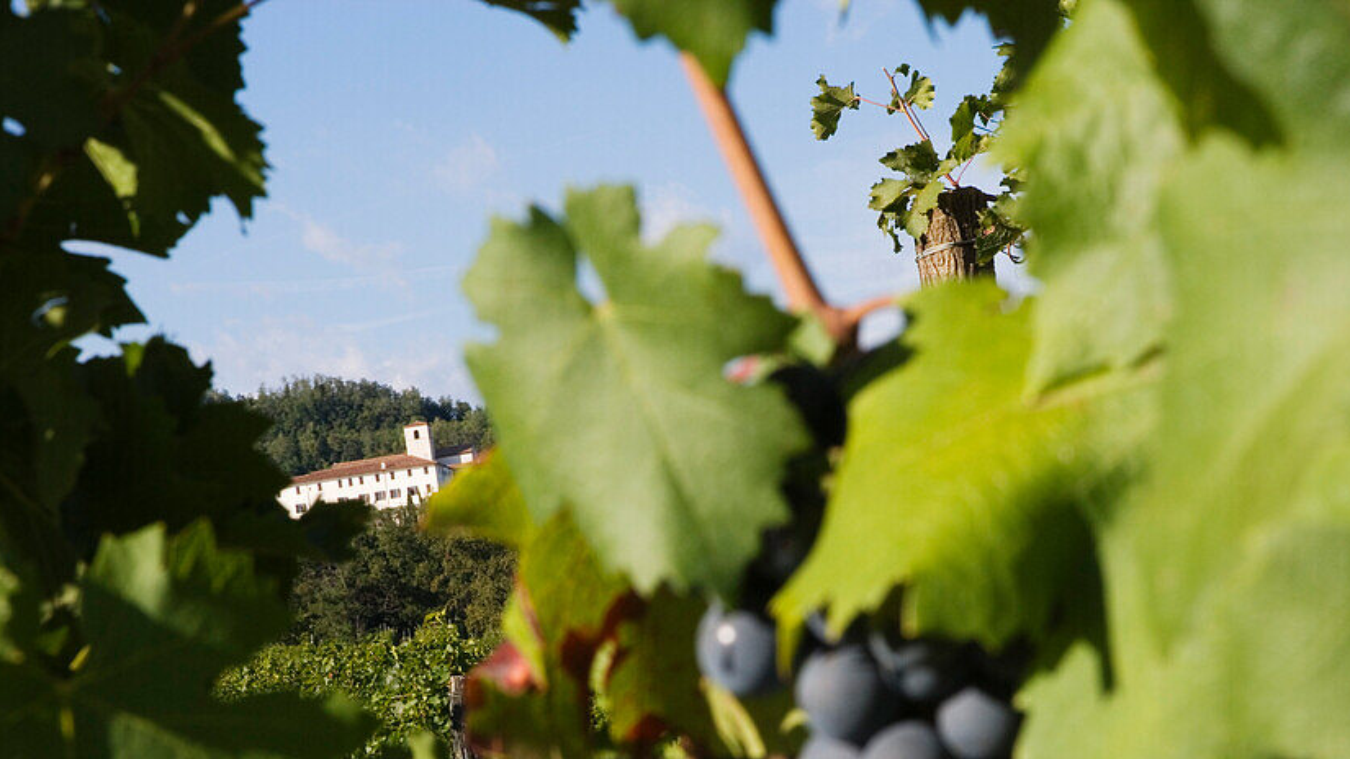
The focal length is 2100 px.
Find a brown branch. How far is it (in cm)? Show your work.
Position in the image: (763, 202)
Endpoints: (684, 54), (843, 342)
Apparent span = √((843 - 684)² + (342 - 54)²) = 329 px
Actual span ≈ 4.9 cm
Depth = focal length × actual span / apparent span = 2100 × 4.9 / 329 = 31.3 cm
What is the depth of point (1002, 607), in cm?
26.3
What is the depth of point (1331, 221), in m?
0.224
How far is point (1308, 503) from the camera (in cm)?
22.1
